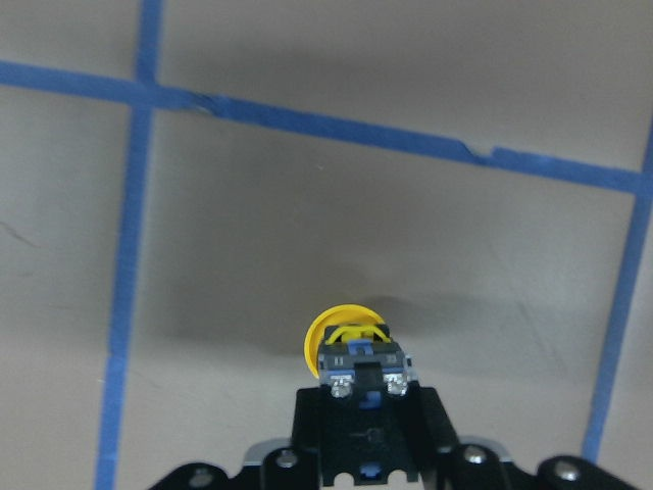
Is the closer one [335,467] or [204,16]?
[335,467]

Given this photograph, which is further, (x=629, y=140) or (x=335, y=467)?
(x=629, y=140)

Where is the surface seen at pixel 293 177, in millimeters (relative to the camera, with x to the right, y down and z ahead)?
(-16, -30, 204)

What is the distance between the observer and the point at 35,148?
0.631 feet

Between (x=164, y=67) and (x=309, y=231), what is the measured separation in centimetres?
9.0

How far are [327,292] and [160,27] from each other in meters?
0.130

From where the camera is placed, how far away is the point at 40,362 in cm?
20.5

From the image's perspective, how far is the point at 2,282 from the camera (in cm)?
19.9

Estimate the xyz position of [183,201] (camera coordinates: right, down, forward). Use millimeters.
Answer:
(-62, -19, 201)

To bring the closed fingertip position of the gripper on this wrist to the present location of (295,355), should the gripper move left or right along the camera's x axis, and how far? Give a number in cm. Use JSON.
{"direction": "left", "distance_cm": 2.8}

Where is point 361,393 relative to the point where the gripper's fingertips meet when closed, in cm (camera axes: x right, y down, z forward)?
(-0.3, -1.4, -2.0)

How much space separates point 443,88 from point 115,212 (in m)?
0.150

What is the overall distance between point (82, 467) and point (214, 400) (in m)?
0.067

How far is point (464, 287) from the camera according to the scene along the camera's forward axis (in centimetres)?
21.9

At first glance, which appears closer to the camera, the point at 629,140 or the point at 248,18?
the point at 248,18

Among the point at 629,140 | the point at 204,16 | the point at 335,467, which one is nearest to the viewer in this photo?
the point at 335,467

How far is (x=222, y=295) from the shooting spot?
0.209 meters

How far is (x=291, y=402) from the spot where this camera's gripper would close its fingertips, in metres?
0.068

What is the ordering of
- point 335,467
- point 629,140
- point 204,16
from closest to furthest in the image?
point 335,467 < point 204,16 < point 629,140

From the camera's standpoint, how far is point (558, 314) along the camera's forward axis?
0.226m

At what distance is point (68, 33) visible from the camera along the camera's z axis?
18.7 cm

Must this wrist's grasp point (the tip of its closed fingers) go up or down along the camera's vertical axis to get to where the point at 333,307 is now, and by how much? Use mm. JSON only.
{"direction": "up", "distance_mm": 30}

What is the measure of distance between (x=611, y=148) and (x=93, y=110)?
22.7cm

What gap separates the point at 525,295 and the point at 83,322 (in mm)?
200

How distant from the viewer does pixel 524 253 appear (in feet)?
0.721

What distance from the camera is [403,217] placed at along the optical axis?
212mm

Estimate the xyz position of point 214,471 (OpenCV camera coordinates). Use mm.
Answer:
(-26, 51, 107)
